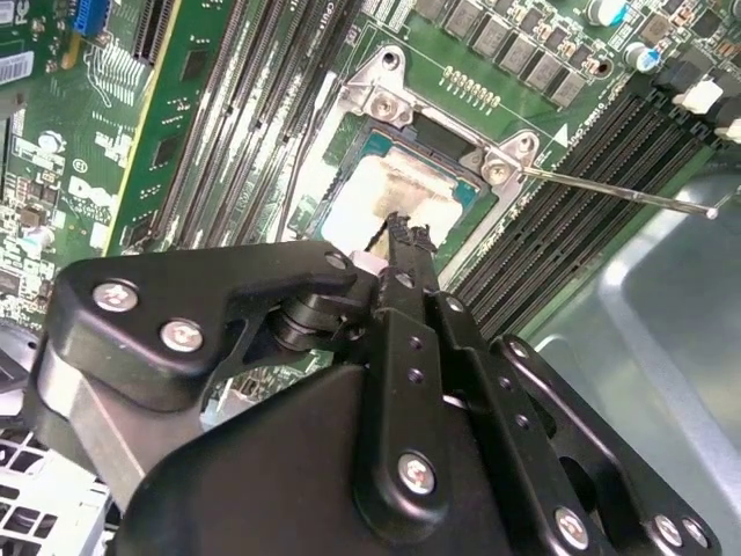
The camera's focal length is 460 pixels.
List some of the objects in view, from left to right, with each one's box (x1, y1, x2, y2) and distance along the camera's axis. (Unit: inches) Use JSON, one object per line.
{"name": "green motherboard", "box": [0, 0, 741, 331], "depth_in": 6.3}
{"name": "silver capacitor", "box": [19, 226, 54, 256], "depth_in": 7.4}
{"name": "black memory slot", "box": [133, 0, 174, 66], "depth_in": 5.2}
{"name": "white plastic connector", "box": [314, 71, 337, 111], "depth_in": 5.9}
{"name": "black memory slot", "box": [456, 76, 720, 339], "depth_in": 6.3}
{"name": "metal lever rod", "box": [521, 167, 719, 220], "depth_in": 4.6}
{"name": "silver capacitor", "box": [624, 42, 661, 73], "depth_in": 5.5}
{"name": "white plastic connector", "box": [673, 80, 724, 115], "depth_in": 5.4}
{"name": "white plastic connector", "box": [714, 118, 741, 144], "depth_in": 5.7}

